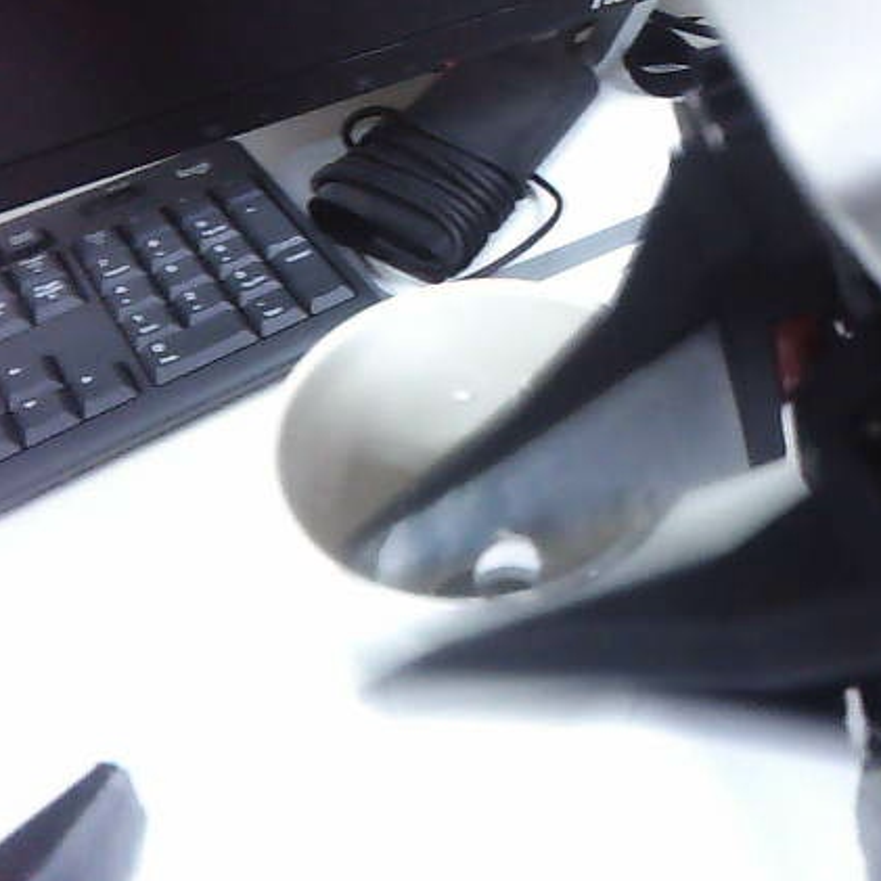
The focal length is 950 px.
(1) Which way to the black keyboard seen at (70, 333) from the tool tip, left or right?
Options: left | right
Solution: left
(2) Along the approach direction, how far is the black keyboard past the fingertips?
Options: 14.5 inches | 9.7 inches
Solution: 9.7 inches
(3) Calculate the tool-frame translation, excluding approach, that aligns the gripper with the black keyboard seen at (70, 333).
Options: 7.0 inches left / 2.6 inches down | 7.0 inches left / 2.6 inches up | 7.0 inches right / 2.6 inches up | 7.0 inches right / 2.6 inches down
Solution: 7.0 inches left / 2.6 inches down
